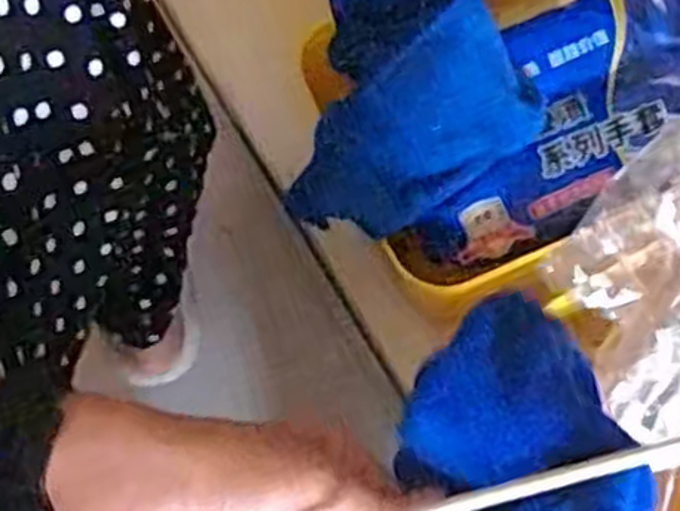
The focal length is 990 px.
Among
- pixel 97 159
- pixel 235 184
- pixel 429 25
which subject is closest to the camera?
pixel 97 159

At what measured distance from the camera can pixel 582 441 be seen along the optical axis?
0.36 meters

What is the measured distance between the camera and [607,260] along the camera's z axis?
0.56 metres

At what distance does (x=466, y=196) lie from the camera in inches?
23.72

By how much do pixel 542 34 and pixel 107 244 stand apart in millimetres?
298

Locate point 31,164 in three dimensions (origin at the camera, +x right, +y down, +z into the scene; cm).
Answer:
(-14.9, -4.4, 48.9)

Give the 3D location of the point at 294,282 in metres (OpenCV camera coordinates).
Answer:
(-0.037, 0.022, 0.817)

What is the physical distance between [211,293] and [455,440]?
0.47 m

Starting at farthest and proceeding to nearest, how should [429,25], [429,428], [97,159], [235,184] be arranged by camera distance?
[235,184] > [429,25] > [97,159] > [429,428]

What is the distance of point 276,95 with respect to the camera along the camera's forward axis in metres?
0.77

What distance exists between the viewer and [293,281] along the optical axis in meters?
0.82

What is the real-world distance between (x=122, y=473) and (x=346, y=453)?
0.289ft

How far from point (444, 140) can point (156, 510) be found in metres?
0.31

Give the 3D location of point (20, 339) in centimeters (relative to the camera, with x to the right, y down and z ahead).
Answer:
(-16.1, 4.2, 51.0)

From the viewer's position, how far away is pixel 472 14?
581 millimetres

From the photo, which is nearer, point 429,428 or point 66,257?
point 429,428

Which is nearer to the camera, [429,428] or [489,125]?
[429,428]

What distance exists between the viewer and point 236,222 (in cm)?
80.1

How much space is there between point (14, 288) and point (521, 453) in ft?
0.87

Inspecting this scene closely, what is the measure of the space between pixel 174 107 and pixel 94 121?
193 millimetres

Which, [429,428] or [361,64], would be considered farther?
[361,64]

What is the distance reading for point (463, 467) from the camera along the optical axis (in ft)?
1.19

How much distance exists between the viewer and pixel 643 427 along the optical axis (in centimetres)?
55.3
